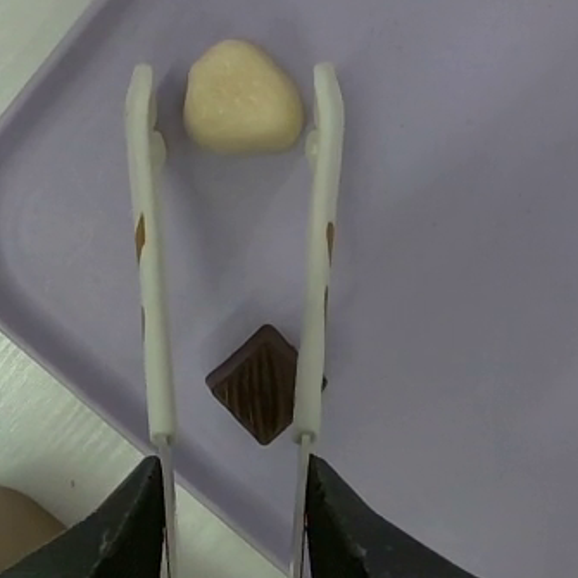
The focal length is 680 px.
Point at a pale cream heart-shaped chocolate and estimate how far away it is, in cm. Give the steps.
Location: (242, 104)
Opposite edges: (185, 96), (299, 96)
Apparent span = 299 - 185 = 114 px
Actual span ≈ 3.1 cm
Depth = focal length × actual span / apparent span = 680 × 3.1 / 114 = 18.5 cm
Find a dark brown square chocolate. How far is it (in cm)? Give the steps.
Location: (251, 383)
Opposite edges: (234, 414), (296, 356)
Apparent span = √((296 - 234)² + (414 - 356)²) = 85 px
Actual span ≈ 2.4 cm
Depth = focal length × actual span / apparent span = 680 × 2.4 / 85 = 19.2 cm
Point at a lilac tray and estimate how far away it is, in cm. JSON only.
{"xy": [568, 219], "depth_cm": 19.6}
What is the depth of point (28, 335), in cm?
20.2
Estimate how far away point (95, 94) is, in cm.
18.8
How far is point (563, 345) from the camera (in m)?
0.20
